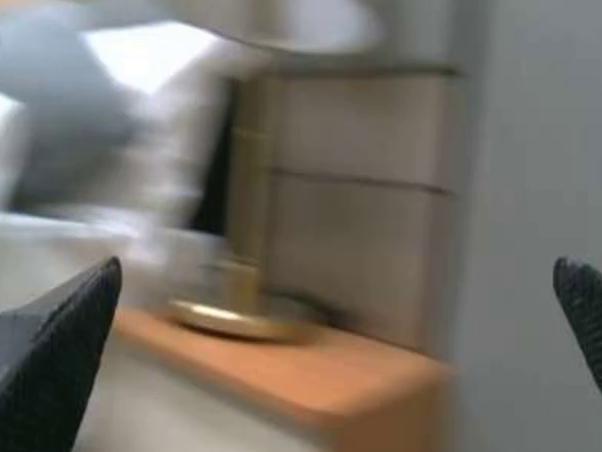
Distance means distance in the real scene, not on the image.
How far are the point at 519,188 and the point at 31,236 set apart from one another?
60.6 centimetres

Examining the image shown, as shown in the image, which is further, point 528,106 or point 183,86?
point 183,86

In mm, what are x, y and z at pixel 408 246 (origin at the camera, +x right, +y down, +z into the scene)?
(153, 23, 713)

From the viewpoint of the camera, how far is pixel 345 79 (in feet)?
2.51

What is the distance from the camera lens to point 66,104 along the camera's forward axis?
62.4cm

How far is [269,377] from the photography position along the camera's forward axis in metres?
0.48

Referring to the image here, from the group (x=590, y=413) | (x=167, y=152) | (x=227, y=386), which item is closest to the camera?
(x=227, y=386)

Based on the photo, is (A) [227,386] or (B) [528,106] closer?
(A) [227,386]

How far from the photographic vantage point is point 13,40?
619mm

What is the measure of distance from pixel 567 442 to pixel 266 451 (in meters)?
0.40

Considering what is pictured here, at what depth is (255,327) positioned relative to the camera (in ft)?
2.02

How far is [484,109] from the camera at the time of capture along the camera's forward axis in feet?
2.14

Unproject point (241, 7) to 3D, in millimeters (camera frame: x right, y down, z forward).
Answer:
(-85, -232, 717)

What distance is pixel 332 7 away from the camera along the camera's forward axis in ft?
2.33

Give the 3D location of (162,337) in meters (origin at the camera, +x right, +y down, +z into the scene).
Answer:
(-0.155, 0.094, 0.547)

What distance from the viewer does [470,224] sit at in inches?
26.20

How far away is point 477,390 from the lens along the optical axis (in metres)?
0.67

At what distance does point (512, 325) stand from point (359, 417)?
26.9 cm

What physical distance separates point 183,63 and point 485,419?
608 millimetres

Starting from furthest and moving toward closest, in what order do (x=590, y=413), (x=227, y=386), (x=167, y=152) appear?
1. (x=167, y=152)
2. (x=590, y=413)
3. (x=227, y=386)

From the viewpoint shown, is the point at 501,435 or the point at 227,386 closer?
the point at 227,386

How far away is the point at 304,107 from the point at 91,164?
0.33 meters

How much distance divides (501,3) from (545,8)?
5.2 cm
